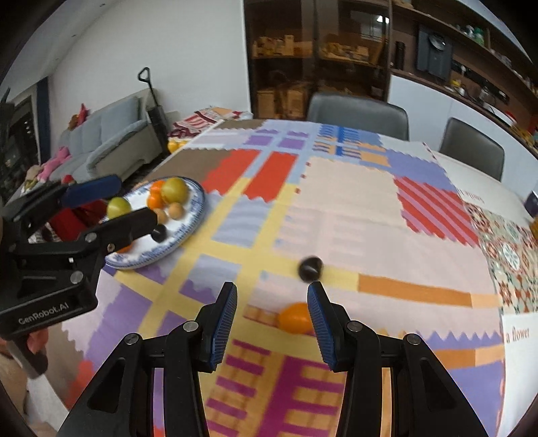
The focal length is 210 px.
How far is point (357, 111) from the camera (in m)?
0.576
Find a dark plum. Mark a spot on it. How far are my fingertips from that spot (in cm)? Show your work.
Where the fingertips would meet: at (274, 289), depth ≈ 12.9 cm
Dark plum: at (311, 268), depth ≈ 21.4 cm
Forward = object depth - fingertip depth = 21.4 - 12.9 = 8.5 cm
Right of the fingertips ≈ 4.0 cm
Down from the fingertips ≈ 0.2 cm
Distance = √(forward² + right² + down²) = √(8.5² + 4.0² + 0.2²) = 9.4 cm
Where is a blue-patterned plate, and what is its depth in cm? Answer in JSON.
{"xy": [197, 210], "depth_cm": 30.2}
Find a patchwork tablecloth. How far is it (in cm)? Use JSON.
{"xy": [336, 208], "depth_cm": 31.1}
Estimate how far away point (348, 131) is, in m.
0.558
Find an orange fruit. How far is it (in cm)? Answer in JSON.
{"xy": [294, 318], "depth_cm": 17.5}
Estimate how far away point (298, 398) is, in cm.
14.3
